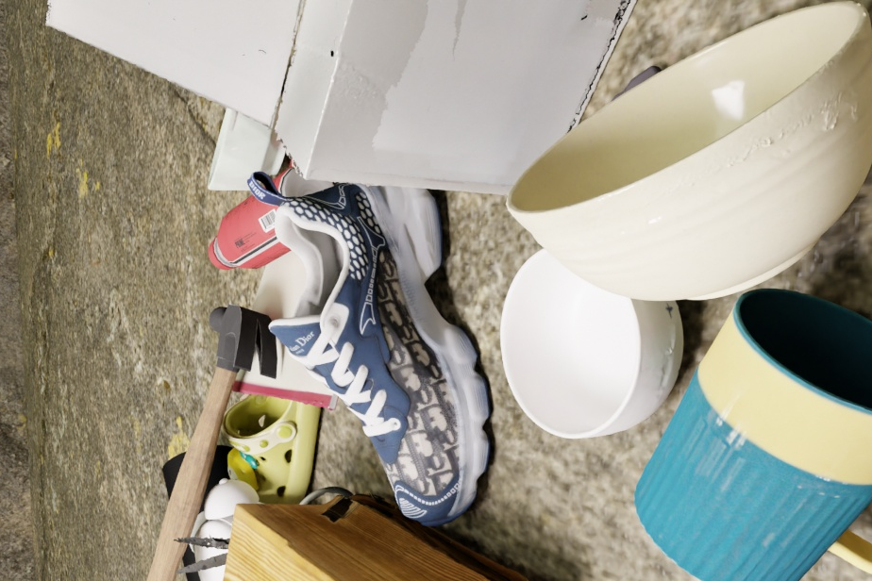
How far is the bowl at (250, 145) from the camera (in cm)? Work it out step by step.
Opposite edges: (230, 108), (230, 191)
Real span parallel to the image plane ≈ 7.9 cm
Span in the image = 191 - 108 = 83 px
Focal length ≈ 870 px
Depth = focal length · real span / span in the image = 870 · 7.9 / 83 = 82.8 cm
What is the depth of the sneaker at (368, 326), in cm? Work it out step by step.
Opposite edges: (328, 185), (426, 524)
Real span parallel to the image plane ≈ 24.8 cm
Span in the image = √((426 - 328)² + (524 - 185)²) = 353 px
Depth = focal length · real span / span in the image = 870 · 24.8 / 353 = 61.1 cm
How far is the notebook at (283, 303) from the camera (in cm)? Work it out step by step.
Opposite edges: (290, 251), (290, 400)
Real span parallel to the image plane ≈ 13.2 cm
Span in the image = 400 - 251 = 149 px
Depth = focal length · real span / span in the image = 870 · 13.2 / 149 = 77.1 cm
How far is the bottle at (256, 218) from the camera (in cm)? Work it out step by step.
Opposite edges: (294, 168), (229, 269)
Real span parallel to the image plane ≈ 11.3 cm
Span in the image = √((294 - 229)² + (269 - 168)²) = 120 px
Depth = focal length · real span / span in the image = 870 · 11.3 / 120 = 81.9 cm
